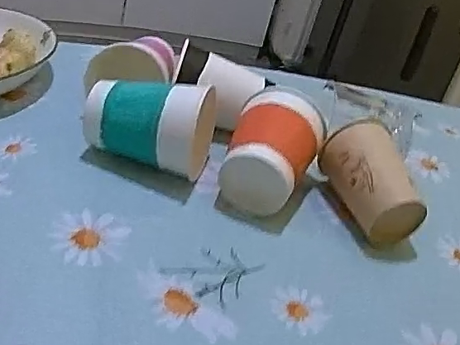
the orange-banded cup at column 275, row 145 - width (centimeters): 6
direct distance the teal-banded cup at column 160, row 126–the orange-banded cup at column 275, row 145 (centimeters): 8
